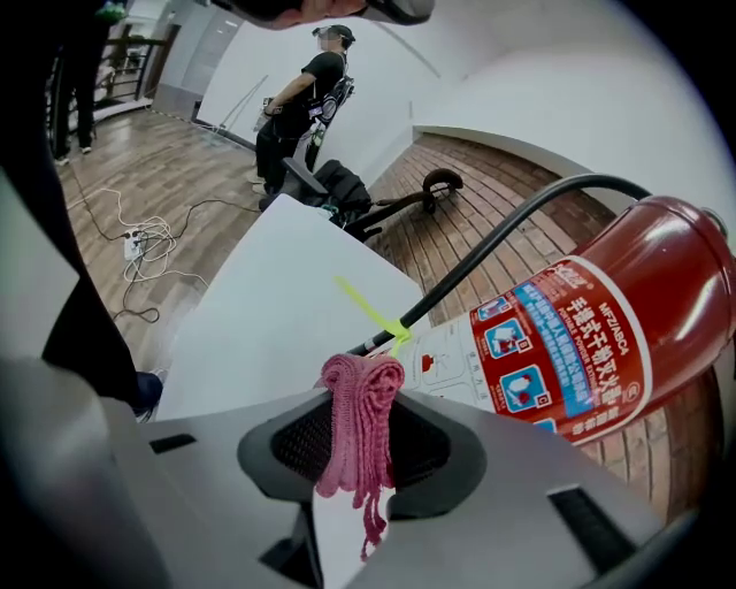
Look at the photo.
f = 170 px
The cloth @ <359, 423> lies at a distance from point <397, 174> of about 78.3 inches.
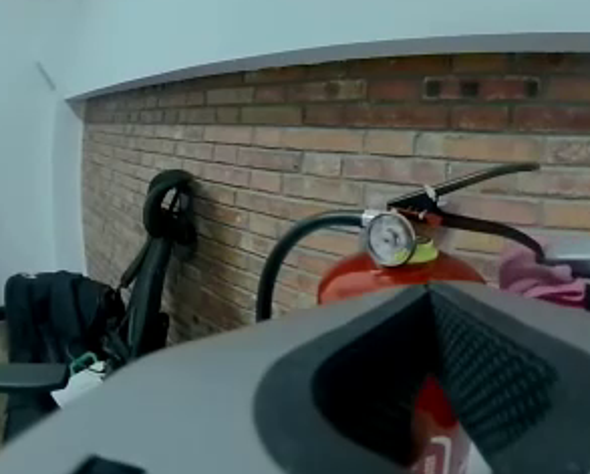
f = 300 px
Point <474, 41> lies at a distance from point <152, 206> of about 32.3 inches.
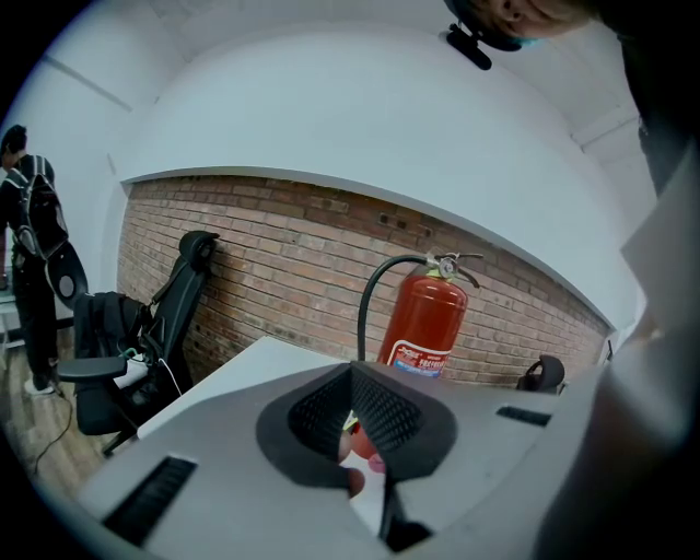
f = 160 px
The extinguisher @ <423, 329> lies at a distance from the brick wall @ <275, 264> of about 25.3 inches.
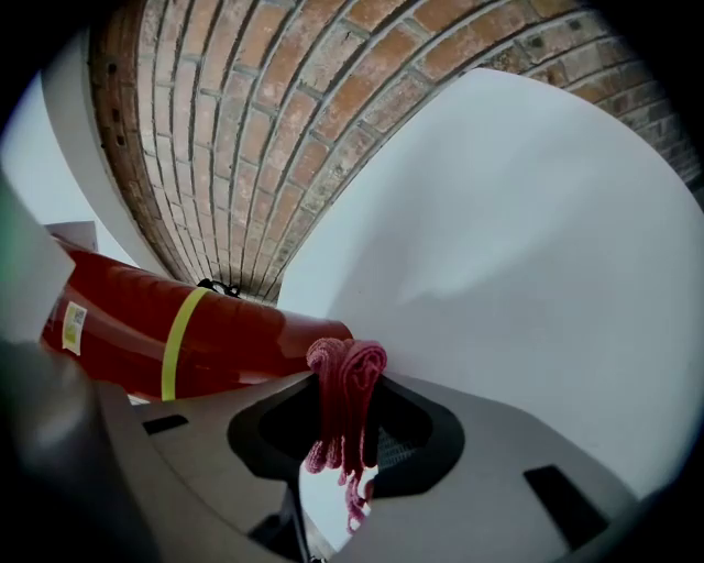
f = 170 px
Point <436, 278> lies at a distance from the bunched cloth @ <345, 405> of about 3.9 inches.
